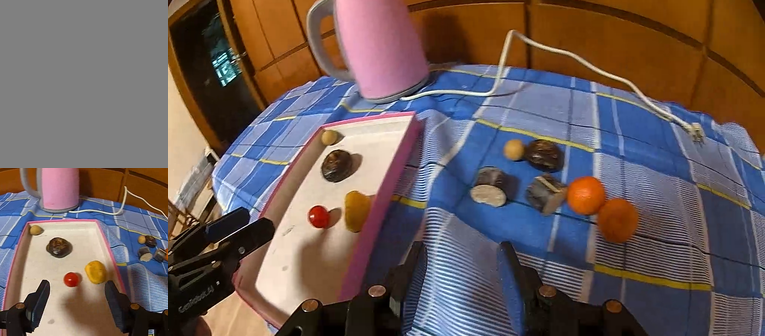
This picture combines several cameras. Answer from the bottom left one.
width of the yellow fruit at [95, 272] in metres? Answer in JSON.

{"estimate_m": 0.036}

How far does the pink kettle at [59, 176] lie from the point of view of this shot in metres? Answer in JSON.

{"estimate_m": 0.305}

Given the red tomato at [71, 279] and the dark brown fruit at [59, 247], return the one closer to the camera. Answer in JSON.

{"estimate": "red tomato"}

How much distance separates the camera from the small tan ball at [35, 230] in metres? Answer in JSON.

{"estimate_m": 0.294}

